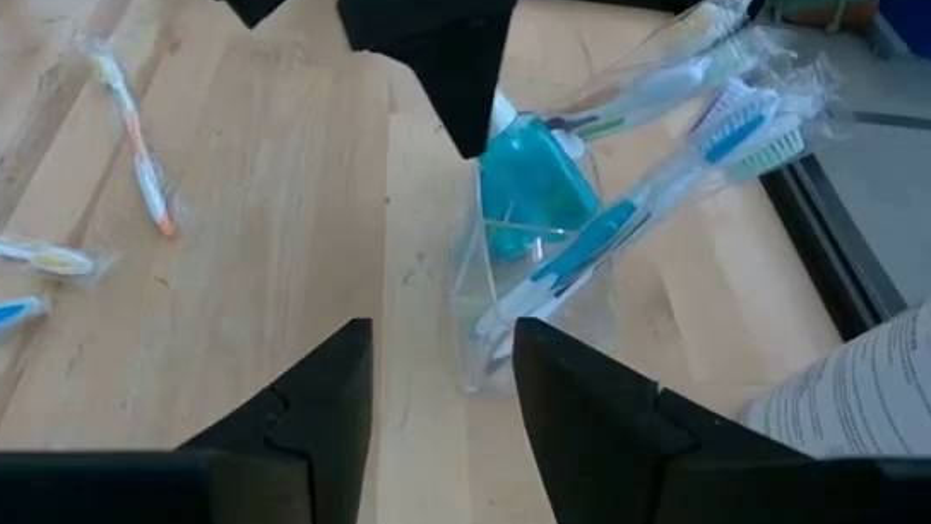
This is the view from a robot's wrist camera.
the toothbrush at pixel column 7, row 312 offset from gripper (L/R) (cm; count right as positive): -21.1
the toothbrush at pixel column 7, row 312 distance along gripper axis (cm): 16.0
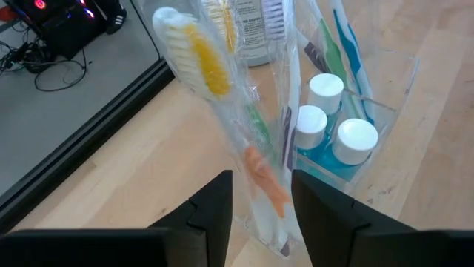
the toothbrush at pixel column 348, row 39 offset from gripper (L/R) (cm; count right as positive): 6.5
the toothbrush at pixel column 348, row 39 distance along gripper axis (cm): 8.0
